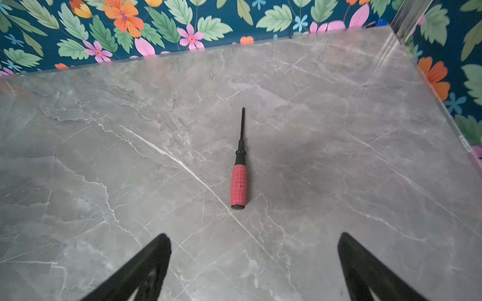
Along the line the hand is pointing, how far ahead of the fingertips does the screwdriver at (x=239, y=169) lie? 5.2 inches from the fingertips.
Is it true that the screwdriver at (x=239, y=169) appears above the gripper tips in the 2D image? Yes.
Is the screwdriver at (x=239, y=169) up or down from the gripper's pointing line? Shift down.
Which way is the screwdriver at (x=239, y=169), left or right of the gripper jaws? Looks like left.
